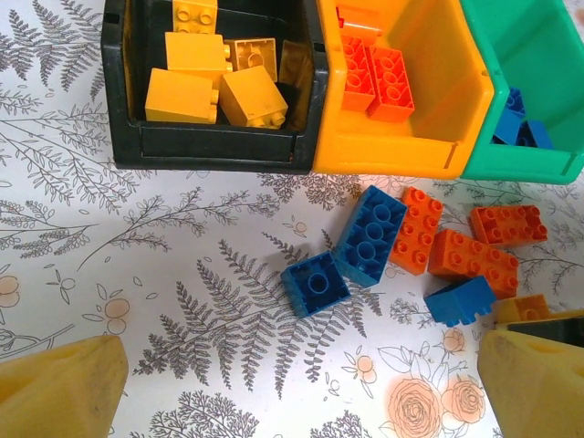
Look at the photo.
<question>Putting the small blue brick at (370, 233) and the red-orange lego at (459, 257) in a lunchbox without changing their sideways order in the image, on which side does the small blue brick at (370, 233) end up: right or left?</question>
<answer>Left</answer>
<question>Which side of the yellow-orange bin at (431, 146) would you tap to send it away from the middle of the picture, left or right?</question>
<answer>Left</answer>
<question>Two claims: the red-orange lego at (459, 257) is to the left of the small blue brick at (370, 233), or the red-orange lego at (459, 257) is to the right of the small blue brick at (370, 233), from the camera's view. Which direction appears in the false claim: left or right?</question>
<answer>Left</answer>
